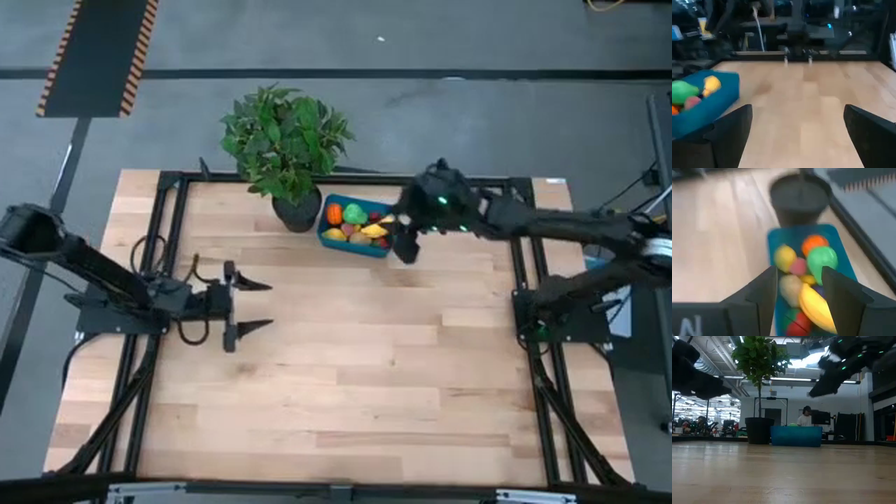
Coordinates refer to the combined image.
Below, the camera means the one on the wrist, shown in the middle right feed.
What is the remaining forward travel for the fingers to reach the plant pot located at (798, 196)? A rough figure will do. About 225 mm along the axis.
Report fingertip-to-teal tupperware located at (844, 269) range. A rough figure will do. I estimate 165 mm.
How far above or below the gripper's pointing line does the plant pot located at (798, 196) sit in the in-hand camera? A rough figure will do. Shift 53 mm up to line up.
